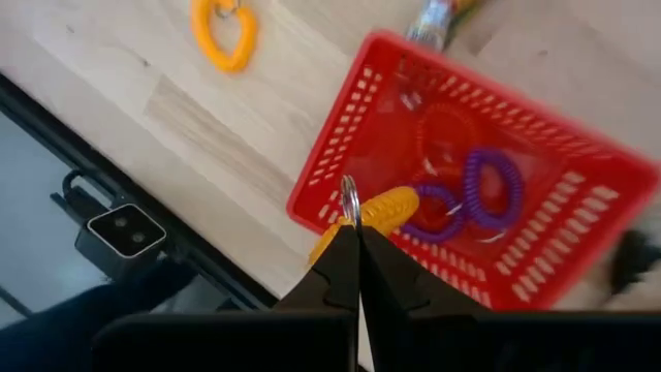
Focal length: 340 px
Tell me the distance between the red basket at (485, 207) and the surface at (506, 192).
0.016 m
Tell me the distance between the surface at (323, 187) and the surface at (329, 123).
0.055 m
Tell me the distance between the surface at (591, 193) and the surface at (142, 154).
0.313 m
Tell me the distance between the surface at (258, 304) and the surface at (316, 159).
0.158 m
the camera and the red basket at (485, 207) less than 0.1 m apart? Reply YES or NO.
NO
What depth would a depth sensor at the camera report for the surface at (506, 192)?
0.215 m
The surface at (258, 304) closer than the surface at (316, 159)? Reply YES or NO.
NO
